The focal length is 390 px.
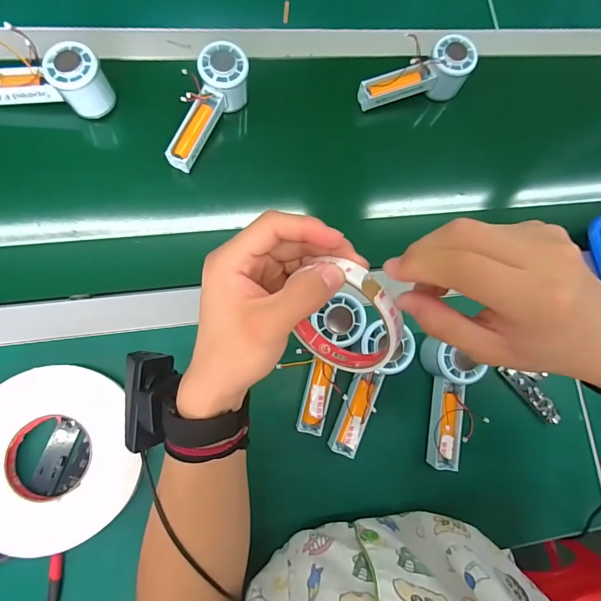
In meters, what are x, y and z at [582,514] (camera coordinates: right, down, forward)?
(0.337, 0.256, 0.472)

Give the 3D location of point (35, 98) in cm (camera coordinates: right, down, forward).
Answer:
(-30.8, -23.5, 45.8)

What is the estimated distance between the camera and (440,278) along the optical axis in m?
0.203

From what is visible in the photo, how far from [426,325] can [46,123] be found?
53.8 centimetres

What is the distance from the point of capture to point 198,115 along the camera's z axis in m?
0.469

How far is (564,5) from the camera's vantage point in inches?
26.88

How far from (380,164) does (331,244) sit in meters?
1.185

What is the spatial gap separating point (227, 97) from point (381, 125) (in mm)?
247

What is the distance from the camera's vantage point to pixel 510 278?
0.185 m

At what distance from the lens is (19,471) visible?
15.47 inches

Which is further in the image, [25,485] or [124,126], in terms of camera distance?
[124,126]

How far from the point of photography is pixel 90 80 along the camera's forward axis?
0.436 meters

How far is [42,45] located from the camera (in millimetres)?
421

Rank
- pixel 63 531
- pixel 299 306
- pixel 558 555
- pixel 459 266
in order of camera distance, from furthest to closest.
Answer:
pixel 558 555 → pixel 63 531 → pixel 299 306 → pixel 459 266

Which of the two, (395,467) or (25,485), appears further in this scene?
(395,467)

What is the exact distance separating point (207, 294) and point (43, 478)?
311 mm

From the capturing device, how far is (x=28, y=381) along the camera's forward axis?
39.8 centimetres

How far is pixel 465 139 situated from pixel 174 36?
0.841 metres

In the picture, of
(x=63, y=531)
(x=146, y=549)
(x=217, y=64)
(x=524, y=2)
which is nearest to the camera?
(x=146, y=549)

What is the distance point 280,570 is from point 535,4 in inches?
37.98

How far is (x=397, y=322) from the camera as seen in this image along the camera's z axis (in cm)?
24.1

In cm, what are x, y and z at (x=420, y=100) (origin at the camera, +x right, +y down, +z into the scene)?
(17.1, -28.5, 56.3)

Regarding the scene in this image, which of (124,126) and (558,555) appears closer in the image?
(124,126)
